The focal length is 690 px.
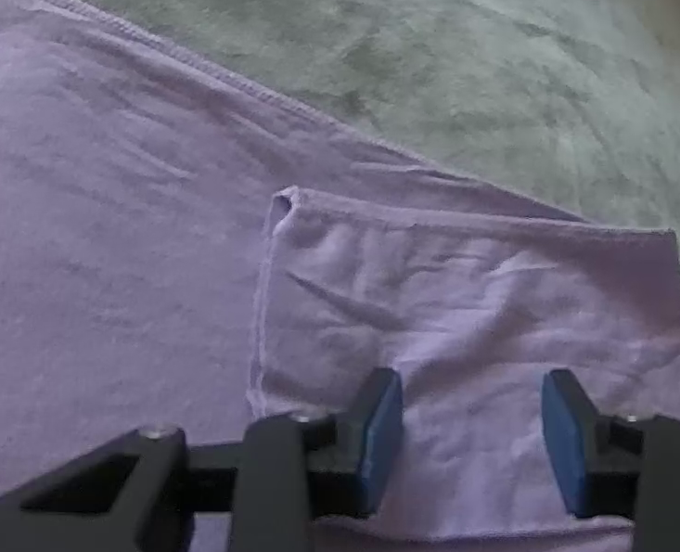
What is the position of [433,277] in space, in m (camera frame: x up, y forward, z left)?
(-0.001, 0.199, -0.027)

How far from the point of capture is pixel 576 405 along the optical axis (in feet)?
0.384

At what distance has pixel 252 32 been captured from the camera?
0.216 metres

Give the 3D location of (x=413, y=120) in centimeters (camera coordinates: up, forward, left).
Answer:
(5.5, 23.9, -2.5)

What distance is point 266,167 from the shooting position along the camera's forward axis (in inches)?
7.26

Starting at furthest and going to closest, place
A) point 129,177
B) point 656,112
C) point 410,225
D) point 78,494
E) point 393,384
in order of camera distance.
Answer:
point 656,112 → point 410,225 → point 129,177 → point 393,384 → point 78,494

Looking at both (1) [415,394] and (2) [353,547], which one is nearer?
(2) [353,547]

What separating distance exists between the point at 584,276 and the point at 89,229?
0.169m

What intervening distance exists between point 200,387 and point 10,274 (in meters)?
0.046

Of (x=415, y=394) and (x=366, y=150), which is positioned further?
(x=366, y=150)

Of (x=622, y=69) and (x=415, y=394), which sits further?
(x=622, y=69)

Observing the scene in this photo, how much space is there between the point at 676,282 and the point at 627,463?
0.585 ft

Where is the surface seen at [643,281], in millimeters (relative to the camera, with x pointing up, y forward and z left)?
(-3, 244, -113)

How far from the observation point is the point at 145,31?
17.8cm

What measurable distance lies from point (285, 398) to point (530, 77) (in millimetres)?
213

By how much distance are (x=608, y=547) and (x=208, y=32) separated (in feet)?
0.633

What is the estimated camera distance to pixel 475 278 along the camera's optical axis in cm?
20.8

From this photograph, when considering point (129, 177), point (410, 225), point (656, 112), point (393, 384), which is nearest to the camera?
point (393, 384)

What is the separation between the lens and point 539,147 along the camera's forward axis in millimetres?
275

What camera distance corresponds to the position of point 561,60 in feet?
1.082

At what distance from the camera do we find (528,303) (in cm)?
21.6

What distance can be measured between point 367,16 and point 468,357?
13.8 centimetres

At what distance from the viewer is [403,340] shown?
0.595 feet
